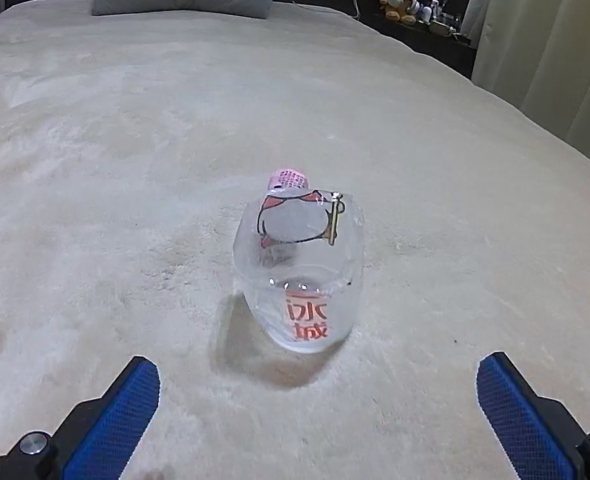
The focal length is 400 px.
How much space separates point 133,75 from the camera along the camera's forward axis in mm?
512

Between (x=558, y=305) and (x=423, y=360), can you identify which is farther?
(x=558, y=305)

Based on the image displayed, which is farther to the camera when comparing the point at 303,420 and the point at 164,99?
the point at 164,99

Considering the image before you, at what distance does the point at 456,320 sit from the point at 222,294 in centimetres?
15.6

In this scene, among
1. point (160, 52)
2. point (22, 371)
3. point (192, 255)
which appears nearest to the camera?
point (22, 371)

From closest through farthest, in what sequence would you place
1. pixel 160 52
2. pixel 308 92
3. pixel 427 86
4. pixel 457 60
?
1. pixel 308 92
2. pixel 160 52
3. pixel 427 86
4. pixel 457 60

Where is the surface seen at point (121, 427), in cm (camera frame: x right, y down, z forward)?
(-4.5, 4.7, 8.8)

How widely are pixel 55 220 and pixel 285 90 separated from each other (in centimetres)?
39.8

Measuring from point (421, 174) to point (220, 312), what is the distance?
28.7 cm

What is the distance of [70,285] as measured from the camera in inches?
8.52

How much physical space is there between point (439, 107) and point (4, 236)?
2.266ft

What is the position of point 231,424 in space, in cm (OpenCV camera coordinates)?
(-3.1, 8.8, 17.5)

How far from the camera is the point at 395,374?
21.0 cm

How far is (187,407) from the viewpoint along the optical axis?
178mm

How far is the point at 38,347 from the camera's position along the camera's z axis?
0.584ft

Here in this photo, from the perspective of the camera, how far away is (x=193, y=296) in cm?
23.3

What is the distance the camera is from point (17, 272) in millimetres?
211

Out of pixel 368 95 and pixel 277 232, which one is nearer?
pixel 277 232

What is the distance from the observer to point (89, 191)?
286mm

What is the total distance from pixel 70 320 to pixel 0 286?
6.0 centimetres

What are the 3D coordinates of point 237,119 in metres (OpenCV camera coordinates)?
(-0.066, -0.135, 0.434)

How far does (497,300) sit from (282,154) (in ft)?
0.78

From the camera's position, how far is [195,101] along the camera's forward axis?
462mm
